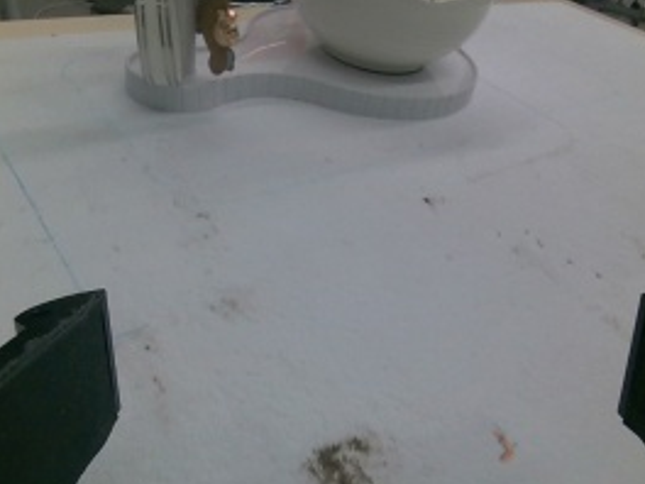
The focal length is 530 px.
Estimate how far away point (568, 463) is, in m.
0.173
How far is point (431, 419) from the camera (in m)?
0.177
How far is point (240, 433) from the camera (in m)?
0.162
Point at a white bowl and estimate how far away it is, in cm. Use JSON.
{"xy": [384, 30], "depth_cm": 31.1}
